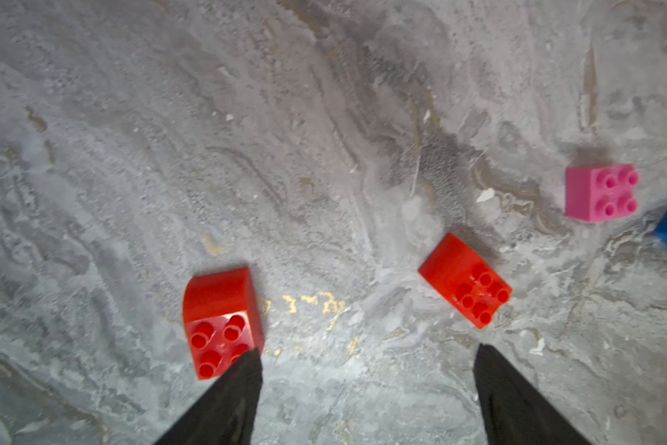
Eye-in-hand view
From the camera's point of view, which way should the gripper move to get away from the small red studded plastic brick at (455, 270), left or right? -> Left.
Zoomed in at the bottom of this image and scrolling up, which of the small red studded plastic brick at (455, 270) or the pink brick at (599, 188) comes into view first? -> The small red studded plastic brick.
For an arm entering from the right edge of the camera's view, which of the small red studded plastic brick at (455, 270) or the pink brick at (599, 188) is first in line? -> The pink brick.
